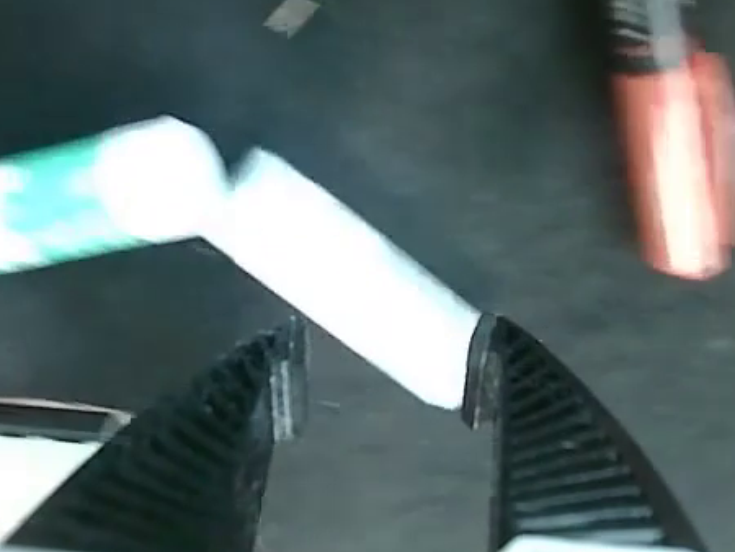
### Range to the point at (706, 338) in centimeters? Roughly is fine. Write numbers in words.
Seventeen centimetres

### How far away from the viewer does the red marker at (675, 155) sit in centimeters? Roughly is fine. Write numbers in words.
Thirteen centimetres

### please estimate depth for the point at (170, 438)
Give it in centimeters. Roughly is fine. Write numbers in words.
Ten centimetres

### Which is the far one, the point at (539, 95) or the point at (124, 276)?
The point at (124, 276)

### Tell me the distance between the camera and the point at (237, 151). Give it in centimeters. Roughly is fine. Write numbers in words.
Fifteen centimetres

### What's the range from the camera to the point at (709, 152) in centimeters? Roughly is fine. Write numbers in words.
Thirteen centimetres

